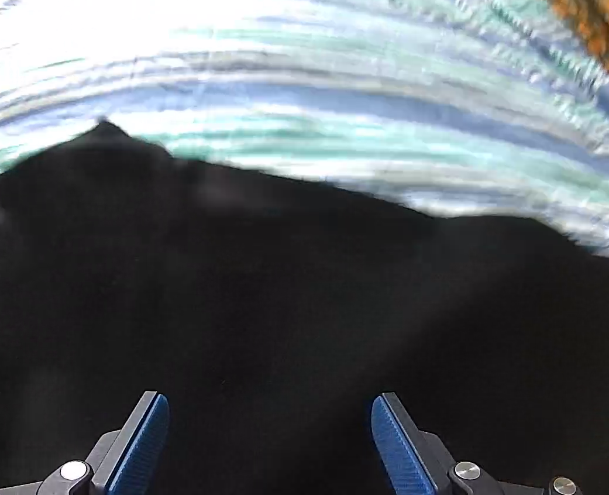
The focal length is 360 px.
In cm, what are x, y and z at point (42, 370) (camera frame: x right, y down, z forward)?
(-11.3, 4.9, 12.0)

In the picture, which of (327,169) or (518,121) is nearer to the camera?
(327,169)

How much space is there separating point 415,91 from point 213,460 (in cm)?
36.7

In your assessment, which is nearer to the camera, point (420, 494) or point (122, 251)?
point (420, 494)

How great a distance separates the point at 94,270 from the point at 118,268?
1.2 cm

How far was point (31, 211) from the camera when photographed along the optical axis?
0.15 m

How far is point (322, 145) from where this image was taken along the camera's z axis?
0.25m

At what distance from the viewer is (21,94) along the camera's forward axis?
0.899 ft

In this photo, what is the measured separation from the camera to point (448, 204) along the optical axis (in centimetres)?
23.5

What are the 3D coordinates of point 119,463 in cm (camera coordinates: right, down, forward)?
(-4.4, 5.1, 6.7)

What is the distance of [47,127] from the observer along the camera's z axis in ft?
0.79

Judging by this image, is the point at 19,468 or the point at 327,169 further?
the point at 327,169

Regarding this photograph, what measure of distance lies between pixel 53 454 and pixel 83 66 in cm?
37.3

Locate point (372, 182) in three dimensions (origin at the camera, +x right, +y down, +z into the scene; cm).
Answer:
(4.5, -4.3, 23.5)

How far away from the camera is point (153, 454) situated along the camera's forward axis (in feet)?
0.29

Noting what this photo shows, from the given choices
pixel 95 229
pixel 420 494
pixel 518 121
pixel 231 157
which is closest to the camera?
pixel 420 494

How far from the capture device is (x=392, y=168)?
24.8cm

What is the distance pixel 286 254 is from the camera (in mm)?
169

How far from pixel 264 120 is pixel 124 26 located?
12.40 inches

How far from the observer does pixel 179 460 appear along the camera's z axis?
117mm

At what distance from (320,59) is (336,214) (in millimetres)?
245

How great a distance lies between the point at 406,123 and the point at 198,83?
0.18 metres

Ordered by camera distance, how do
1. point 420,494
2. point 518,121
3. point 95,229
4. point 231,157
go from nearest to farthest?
1. point 420,494
2. point 95,229
3. point 231,157
4. point 518,121
